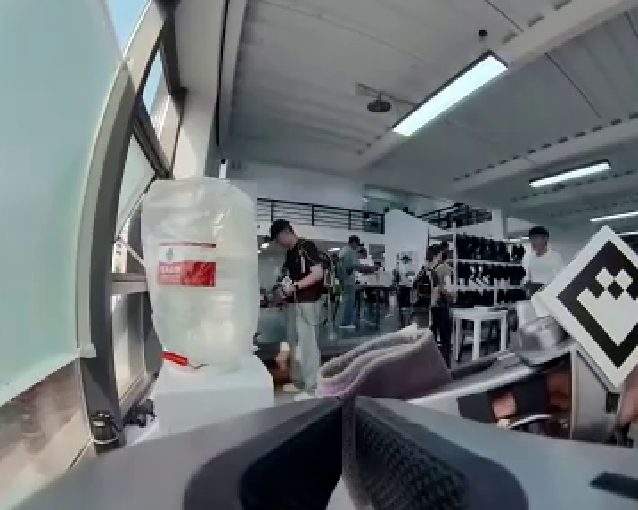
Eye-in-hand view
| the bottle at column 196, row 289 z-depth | 0.59 m |
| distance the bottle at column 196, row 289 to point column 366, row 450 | 0.58 m |
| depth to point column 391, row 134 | 2.93 m |
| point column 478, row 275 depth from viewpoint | 3.65 m |
